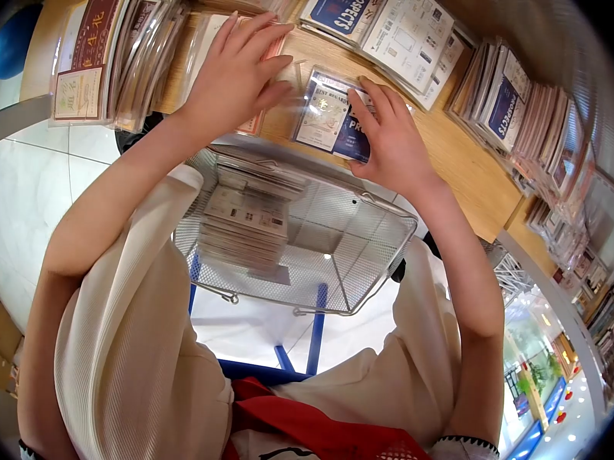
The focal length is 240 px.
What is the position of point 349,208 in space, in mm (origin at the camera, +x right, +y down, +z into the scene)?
(90, -46, 499)

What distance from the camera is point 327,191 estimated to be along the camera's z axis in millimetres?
470

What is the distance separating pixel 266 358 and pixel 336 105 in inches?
34.06

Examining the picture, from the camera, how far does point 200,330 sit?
67.7cm

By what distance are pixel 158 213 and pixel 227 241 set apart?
0.201 m

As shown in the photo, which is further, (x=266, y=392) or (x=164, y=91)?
(x=266, y=392)

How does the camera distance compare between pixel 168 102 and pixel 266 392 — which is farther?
pixel 266 392

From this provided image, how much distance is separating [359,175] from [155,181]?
23.2 cm

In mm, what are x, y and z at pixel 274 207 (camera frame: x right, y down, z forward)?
(-60, -41, 434)

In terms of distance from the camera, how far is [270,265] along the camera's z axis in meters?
0.418

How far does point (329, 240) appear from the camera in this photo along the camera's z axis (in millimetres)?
529

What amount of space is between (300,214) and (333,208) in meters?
0.071

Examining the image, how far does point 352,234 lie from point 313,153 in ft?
0.849

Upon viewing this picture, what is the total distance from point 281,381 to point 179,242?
1.050ft

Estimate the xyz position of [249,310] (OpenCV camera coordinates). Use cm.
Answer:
(-16.5, 23.2, 64.0)

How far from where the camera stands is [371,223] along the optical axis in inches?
20.40

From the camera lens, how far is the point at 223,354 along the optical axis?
2.542ft

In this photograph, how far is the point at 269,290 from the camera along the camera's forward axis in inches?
23.38

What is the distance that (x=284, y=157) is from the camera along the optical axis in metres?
0.410

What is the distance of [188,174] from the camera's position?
262mm
